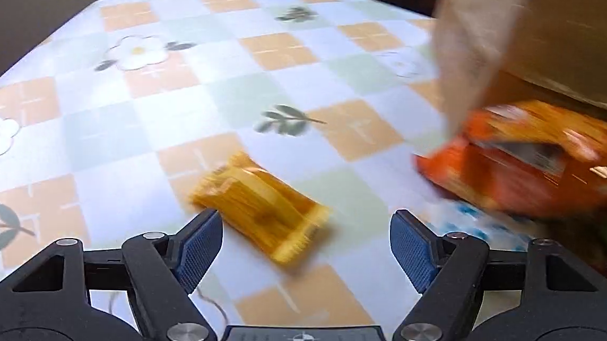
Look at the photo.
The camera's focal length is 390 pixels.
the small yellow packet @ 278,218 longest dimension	0.067 m.
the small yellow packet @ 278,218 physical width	0.035 m.
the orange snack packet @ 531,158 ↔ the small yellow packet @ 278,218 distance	0.132 m.
